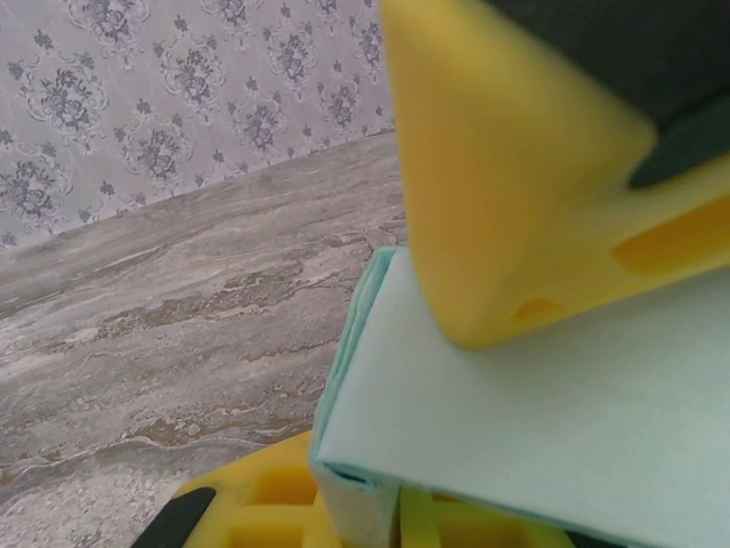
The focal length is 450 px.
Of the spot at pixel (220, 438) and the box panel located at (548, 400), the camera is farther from the spot at pixel (220, 438).
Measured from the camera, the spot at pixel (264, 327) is 23.4 centimetres away.
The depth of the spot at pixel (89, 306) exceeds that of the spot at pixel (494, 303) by 22.9 centimetres.
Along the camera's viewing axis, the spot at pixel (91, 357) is 22.8 centimetres out.
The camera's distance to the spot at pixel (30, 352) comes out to 23.8 centimetres.
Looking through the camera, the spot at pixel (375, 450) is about 4.7 centimetres away.
